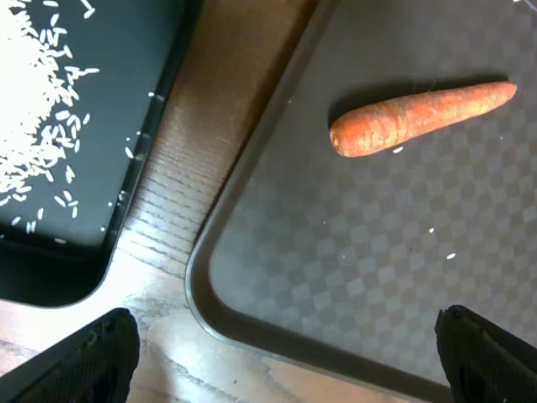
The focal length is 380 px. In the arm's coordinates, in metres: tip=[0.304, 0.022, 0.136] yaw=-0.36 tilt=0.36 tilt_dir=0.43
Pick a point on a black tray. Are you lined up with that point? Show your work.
Black tray: pixel (26, 268)
Where the gripper would land: (223, 201)
Offset right in the picture ≈ -0.109 m
Offset up in the picture ≈ -0.031 m
Picture right, in the arm's axes = (cos(yaw), sin(yaw)) = (cos(-0.36), sin(-0.36)) = (0.936, -0.352)
Picture up, in the arm's axes = (-sin(yaw), cos(yaw)) = (0.352, 0.936)
Move = offset right × picture right + offset up × picture up = -0.109 × (0.936, -0.352) + (-0.031) × (0.352, 0.936) = (-0.113, 0.009) m
Target = tip + move = (0.304, 0.022) + (-0.113, 0.009) = (0.191, 0.031) m
Distance to move = √((-0.113)² + 0.009²) = 0.113 m
Lined up (within 0.02 m)? 0.113 ≥ 0.02, so no
